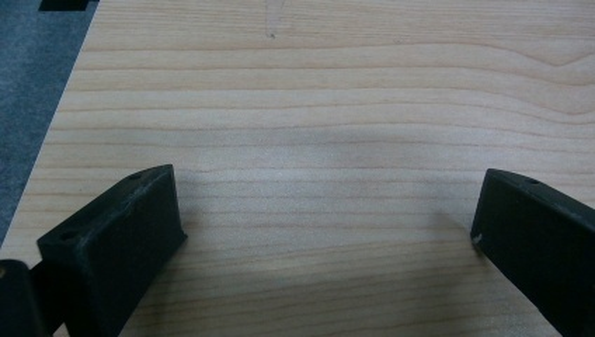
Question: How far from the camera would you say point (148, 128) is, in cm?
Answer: roughly 14.2 centimeters

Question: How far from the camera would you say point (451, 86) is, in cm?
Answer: roughly 15.6 centimeters

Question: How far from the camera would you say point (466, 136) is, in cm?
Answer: roughly 14.4 centimeters

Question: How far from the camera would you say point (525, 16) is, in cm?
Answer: roughly 17.9 centimeters

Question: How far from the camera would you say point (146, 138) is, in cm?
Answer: roughly 14.0 centimeters

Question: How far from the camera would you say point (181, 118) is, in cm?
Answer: roughly 14.5 centimeters

